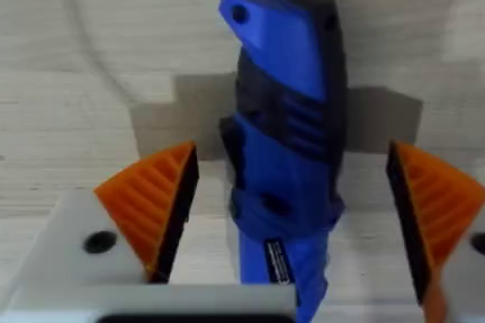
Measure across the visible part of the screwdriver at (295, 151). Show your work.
Real size ≈ 5.1 cm
Edges: (226, 152), (343, 151)
Size in pixels = sqrt((343 - 226)^2 + (152 - 151)^2) = 117 px
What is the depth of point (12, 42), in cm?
18.2
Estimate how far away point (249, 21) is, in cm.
15.5
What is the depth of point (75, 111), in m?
0.201
